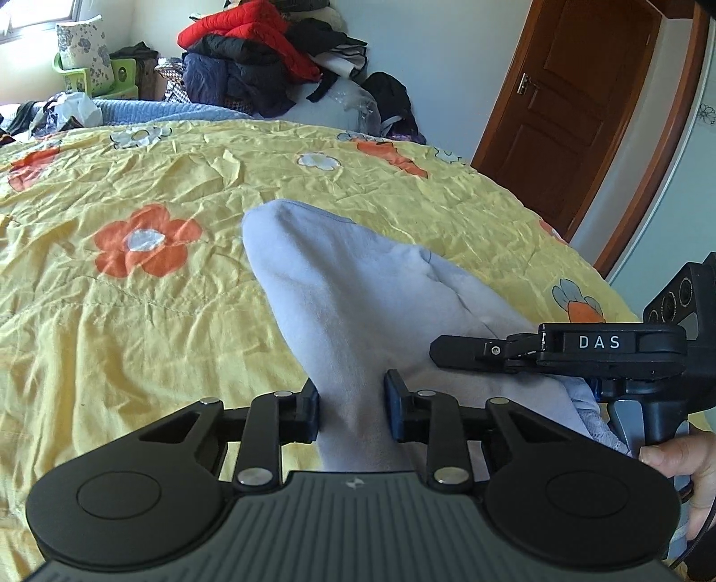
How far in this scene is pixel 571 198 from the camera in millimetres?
1792

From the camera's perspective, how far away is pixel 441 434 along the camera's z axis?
75 millimetres

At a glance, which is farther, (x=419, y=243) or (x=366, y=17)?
(x=366, y=17)

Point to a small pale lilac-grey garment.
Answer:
(354, 287)

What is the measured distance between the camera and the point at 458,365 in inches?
6.86

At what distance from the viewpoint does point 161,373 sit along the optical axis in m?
0.15

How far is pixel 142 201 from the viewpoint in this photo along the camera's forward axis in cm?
26.4

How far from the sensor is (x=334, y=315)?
5.70 inches

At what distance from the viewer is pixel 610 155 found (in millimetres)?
1535

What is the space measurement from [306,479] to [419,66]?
1.99 m

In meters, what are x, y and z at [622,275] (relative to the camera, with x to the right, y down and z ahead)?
(0.931, -0.080, 0.887)

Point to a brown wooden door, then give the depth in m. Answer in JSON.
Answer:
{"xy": [577, 103], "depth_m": 1.414}

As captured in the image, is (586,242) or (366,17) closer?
(366,17)

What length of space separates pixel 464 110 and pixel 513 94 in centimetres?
32.0

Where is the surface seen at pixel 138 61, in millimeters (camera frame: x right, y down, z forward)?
(-1373, -1508, 1388)

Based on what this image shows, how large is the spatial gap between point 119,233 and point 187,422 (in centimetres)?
22.5

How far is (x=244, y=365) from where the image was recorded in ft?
0.57

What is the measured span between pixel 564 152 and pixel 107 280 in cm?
223.5

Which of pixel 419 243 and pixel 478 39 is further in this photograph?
pixel 478 39
